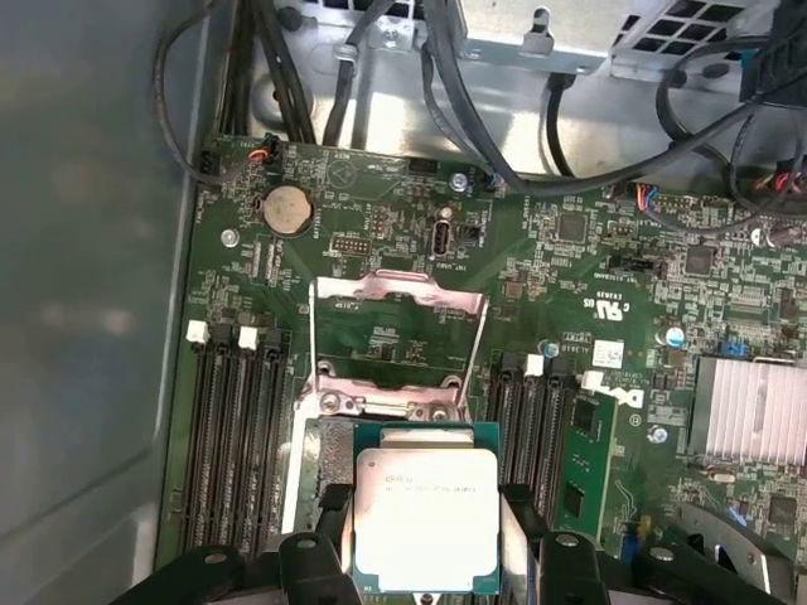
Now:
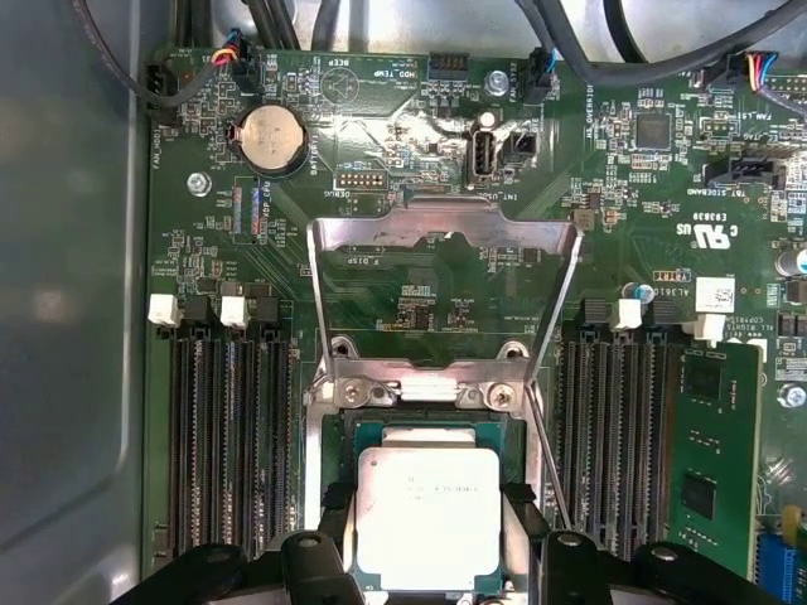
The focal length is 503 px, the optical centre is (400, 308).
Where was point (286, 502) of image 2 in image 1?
[273, 480]
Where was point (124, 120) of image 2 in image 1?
[178, 187]
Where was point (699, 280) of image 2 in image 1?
[596, 342]
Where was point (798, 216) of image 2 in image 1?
[675, 300]
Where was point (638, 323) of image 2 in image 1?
[541, 372]
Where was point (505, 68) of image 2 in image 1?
[465, 171]
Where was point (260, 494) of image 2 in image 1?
[254, 472]
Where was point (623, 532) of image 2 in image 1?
hidden
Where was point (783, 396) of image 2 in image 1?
[651, 434]
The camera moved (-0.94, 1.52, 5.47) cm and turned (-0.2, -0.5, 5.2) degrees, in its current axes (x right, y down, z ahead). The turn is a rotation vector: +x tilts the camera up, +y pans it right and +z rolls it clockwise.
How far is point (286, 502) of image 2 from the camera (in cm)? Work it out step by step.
In image 1: (273, 480)
Lens distortion: small
Without the rotation = (273, 480) rotated by (0.2, 0.5, -5.2) degrees = (294, 488)
Disparity in y = 488 - 502 = -14 px
Pixels from centre = 488 - 308 = 180 px
Depth = (focal length · move down - pixels from centre · move ahead) / disparity = (503 · 1.52 - 180 · 5.47) / (-14) = (764.56 - 984.6) / (-14) = -220.04 / (-14) = 15.7 cm
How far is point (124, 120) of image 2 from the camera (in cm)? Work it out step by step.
In image 1: (178, 187)
Lens distortion: small
Without the rotation = (178, 187) rotated by (0.2, 0.5, -5.2) degrees = (173, 206)
Disparity in y = 206 - 120 = 86 px
Pixels from centre = 206 - 308 = -102 px
Depth = (focal length · move down - pixels from centre · move ahead) / disparity = (503 · 1.52 - (-102) · 5.47) / 86 = (764.56 - (-557.94)) / 86 = 1322.5 / 86 = 15.4 cm
